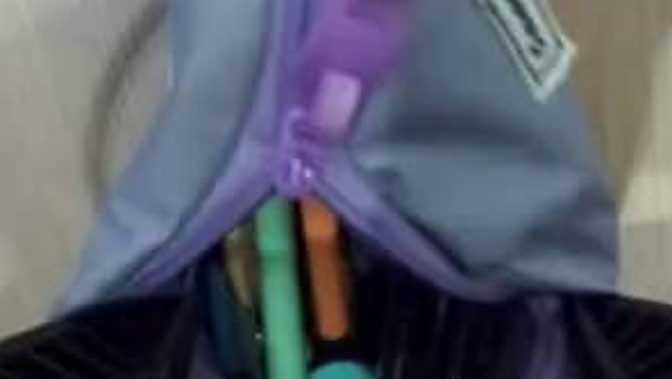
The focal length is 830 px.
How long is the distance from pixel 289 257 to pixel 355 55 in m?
0.064

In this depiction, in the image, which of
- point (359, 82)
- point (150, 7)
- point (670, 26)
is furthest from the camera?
point (150, 7)

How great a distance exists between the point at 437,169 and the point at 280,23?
0.050 meters

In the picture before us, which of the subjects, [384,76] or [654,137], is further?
[654,137]

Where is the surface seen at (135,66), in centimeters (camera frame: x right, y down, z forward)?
(-5.9, -3.6, 25.1)

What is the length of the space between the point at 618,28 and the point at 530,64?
3.9 cm

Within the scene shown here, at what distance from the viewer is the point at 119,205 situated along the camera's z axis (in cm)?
20.0

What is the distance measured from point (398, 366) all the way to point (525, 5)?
0.101 metres

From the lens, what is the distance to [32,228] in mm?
276

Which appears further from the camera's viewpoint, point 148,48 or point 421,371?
point 148,48

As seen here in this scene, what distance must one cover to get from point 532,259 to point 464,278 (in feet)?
0.059

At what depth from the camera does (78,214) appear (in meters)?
0.272

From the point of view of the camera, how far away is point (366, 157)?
0.642 feet

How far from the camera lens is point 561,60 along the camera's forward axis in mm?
207

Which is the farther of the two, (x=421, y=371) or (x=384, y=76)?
(x=421, y=371)

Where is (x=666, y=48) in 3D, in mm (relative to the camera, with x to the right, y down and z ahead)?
(89, -38, 224)

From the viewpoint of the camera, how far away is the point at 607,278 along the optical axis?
20.9 cm

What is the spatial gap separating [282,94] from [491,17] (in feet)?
0.173

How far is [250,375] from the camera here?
23.0 centimetres

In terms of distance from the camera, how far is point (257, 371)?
23.0cm

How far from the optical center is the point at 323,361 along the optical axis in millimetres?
234

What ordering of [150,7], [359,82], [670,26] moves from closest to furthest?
[359,82], [670,26], [150,7]

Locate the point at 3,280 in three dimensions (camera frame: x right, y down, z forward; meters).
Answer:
(-0.113, 0.031, 0.286)
